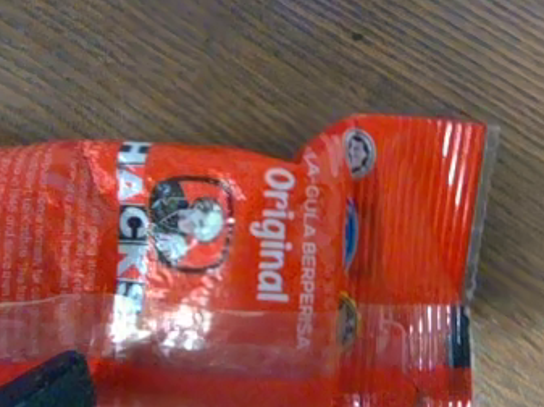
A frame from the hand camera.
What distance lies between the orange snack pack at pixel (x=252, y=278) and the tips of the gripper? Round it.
2 centimeters.
